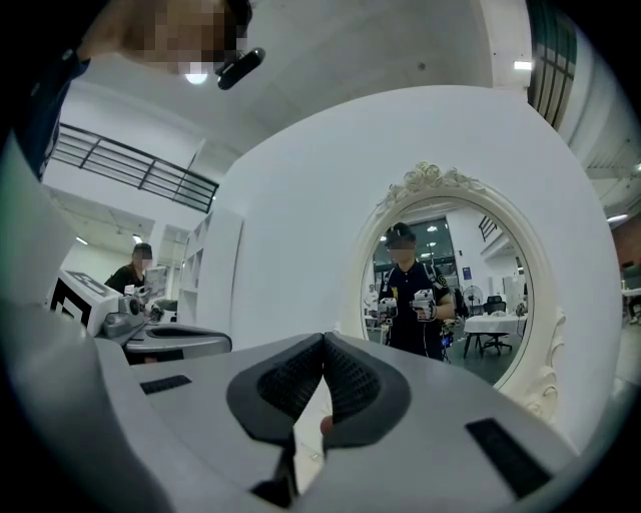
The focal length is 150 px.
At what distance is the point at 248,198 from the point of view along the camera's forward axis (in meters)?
1.19

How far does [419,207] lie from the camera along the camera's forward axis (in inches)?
15.30

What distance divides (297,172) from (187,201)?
3378 millimetres

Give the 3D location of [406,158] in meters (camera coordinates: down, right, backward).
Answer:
(-0.346, 0.283, -0.429)

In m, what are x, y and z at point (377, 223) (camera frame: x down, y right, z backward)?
(-0.106, 0.161, -0.439)

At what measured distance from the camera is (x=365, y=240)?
45.4cm

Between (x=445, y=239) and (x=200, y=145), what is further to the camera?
(x=200, y=145)

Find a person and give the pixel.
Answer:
[135,268]

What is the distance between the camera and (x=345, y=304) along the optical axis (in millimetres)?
448

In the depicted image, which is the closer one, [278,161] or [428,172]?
[428,172]

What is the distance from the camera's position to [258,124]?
2721mm

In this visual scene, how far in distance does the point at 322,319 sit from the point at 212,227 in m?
1.05

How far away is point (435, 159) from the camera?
366mm

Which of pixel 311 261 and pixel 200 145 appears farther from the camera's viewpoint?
pixel 200 145

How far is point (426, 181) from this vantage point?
351mm

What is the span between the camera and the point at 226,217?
1.07 m

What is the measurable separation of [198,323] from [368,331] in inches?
42.59

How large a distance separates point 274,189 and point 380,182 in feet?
2.33
